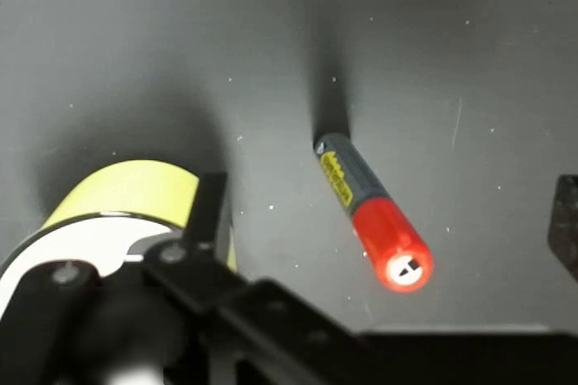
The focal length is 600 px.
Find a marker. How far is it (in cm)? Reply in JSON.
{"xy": [393, 244], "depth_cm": 17.8}
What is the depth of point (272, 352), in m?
0.083
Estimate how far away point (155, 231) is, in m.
0.210
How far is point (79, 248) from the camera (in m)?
0.208
